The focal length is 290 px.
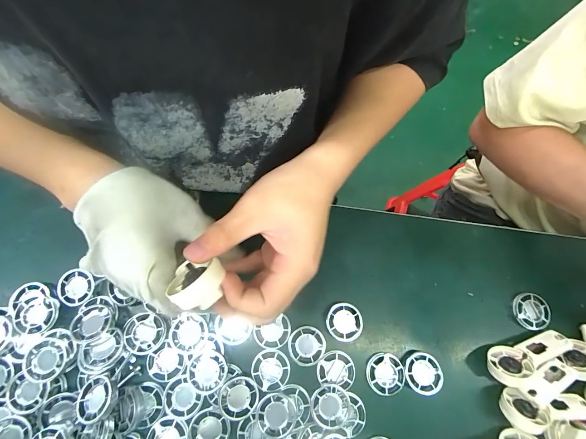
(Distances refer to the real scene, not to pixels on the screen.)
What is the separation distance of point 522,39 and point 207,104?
1.977 m

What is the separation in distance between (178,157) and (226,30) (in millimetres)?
141

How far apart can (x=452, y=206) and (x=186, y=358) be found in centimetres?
54.2

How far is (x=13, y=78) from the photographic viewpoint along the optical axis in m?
0.199

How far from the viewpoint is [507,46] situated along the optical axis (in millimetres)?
1550

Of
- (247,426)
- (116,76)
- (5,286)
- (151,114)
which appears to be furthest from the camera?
(5,286)

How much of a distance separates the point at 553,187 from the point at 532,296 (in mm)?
126

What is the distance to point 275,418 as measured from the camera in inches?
10.94

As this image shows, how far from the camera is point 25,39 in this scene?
0.558ft

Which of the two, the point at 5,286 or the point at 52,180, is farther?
the point at 5,286

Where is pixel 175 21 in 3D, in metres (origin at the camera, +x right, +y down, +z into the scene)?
(-0.069, -0.115, 0.168)

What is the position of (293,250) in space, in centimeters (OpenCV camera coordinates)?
(0.0, 2.1, 19.5)

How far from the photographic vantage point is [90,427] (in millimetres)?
267

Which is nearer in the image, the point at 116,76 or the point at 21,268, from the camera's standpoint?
the point at 116,76

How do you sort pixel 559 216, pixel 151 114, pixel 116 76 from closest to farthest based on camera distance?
1. pixel 116 76
2. pixel 151 114
3. pixel 559 216

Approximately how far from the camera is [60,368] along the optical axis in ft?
0.903

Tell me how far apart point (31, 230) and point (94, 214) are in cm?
19.4

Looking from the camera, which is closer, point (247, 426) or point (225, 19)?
point (225, 19)

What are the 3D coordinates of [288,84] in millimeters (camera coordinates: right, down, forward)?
(-3, -102, 218)

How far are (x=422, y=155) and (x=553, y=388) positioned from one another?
1162 mm

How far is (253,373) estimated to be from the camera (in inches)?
11.56

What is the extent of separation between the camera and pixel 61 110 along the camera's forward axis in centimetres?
22.8

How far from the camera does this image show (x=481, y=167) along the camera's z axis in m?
0.522
